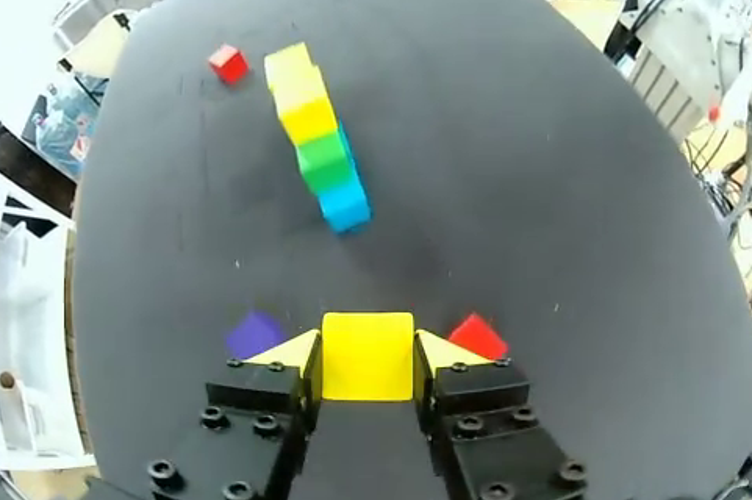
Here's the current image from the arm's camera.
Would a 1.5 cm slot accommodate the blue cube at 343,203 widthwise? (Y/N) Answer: N.
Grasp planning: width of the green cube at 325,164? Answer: 3.1 cm.
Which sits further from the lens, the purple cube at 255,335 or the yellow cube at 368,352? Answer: The purple cube.
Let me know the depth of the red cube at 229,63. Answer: 31.9 cm.
